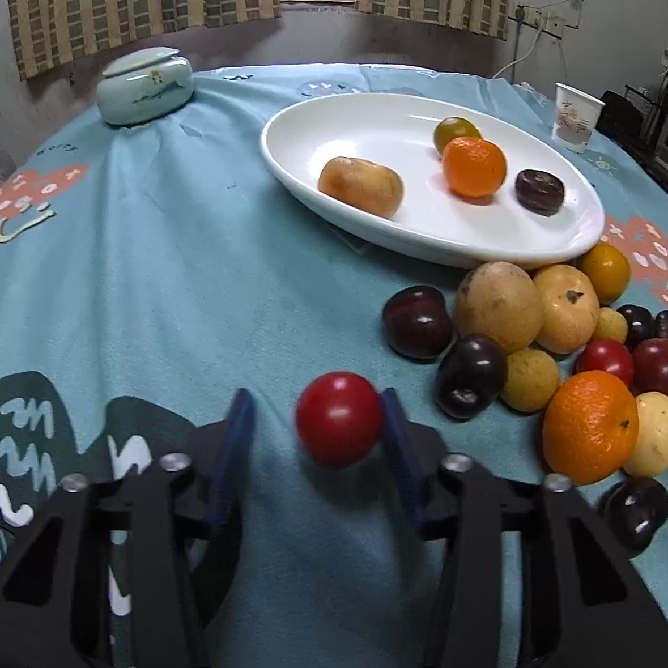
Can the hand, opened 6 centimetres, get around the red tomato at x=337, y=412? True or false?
true
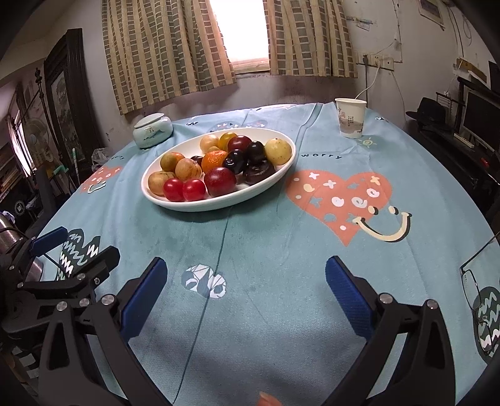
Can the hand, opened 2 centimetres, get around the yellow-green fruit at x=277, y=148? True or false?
false
